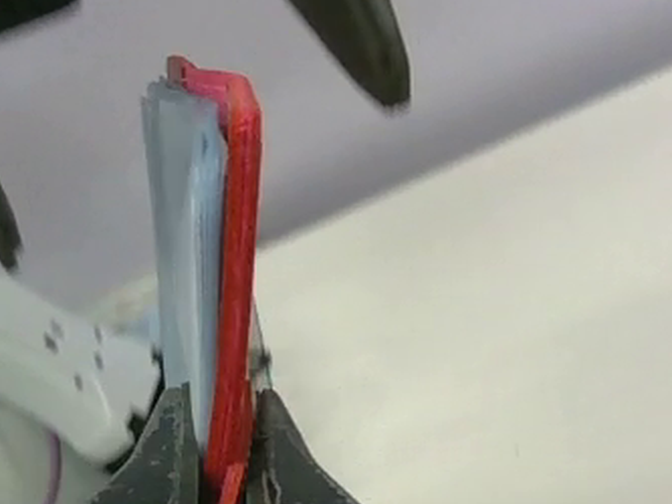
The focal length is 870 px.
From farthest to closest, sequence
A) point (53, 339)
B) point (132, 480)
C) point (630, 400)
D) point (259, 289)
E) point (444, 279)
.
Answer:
point (259, 289) > point (444, 279) > point (630, 400) > point (53, 339) > point (132, 480)

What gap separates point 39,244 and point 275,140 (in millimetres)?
245

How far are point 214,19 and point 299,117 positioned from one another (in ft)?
0.39

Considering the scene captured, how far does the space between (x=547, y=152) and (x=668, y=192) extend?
0.11 metres

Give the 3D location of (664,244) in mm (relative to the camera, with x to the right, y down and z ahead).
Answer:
(227, -4, 641)

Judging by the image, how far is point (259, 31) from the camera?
71.9cm

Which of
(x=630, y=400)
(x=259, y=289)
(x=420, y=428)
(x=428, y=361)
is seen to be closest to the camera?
(x=630, y=400)

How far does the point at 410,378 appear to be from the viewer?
637 millimetres

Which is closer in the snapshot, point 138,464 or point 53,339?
point 138,464

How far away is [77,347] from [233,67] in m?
0.33

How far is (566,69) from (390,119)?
15.7cm

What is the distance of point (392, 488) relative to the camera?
0.58 meters

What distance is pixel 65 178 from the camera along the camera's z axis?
2.519 ft

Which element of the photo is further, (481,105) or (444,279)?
(481,105)

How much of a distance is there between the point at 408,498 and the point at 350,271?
22.8 centimetres

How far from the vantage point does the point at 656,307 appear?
60.7 cm

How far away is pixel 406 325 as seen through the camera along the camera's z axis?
2.209ft

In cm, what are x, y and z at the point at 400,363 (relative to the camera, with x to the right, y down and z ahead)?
(4.5, 8.3, 64.8)

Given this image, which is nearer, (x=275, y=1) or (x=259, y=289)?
(x=275, y=1)

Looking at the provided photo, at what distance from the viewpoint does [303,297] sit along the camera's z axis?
73.8 centimetres

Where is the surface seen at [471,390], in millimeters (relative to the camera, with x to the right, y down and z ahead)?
(91, 96, 610)

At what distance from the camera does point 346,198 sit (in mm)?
838

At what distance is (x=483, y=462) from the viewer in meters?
0.57
